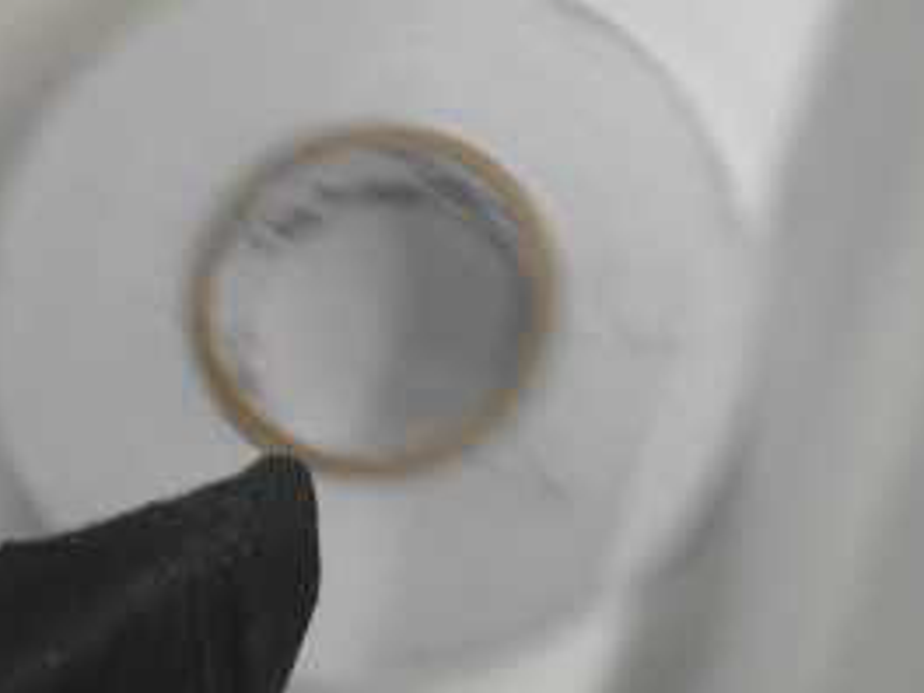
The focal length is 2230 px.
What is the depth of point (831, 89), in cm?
24.2
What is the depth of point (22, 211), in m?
0.220
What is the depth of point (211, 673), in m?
0.143
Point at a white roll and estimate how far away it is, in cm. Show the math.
Position in the image: (379, 215)
Edges: (53, 102), (702, 498)
Size in the image = sqrt((702 - 53)^2 + (498 - 102)^2) = 760 px
Actual size: about 7.7 cm
Distance from the camera = focal length * actual size / size in the image = 2230 * 7.7 / 760 = 22.6 cm
